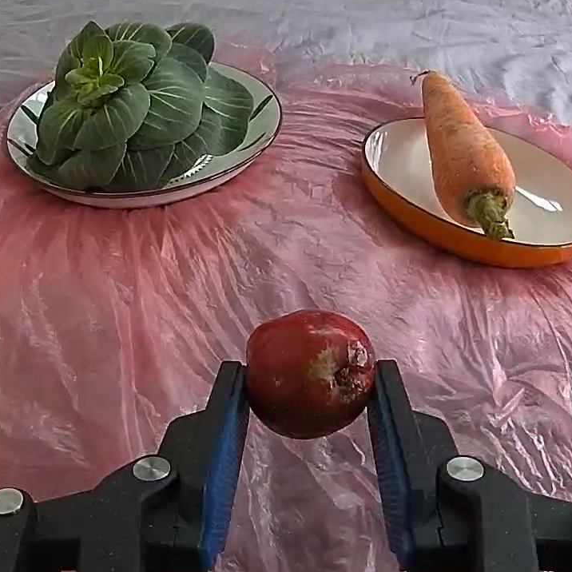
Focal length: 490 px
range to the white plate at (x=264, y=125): 312 mm.
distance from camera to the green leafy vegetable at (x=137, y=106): 232 mm.
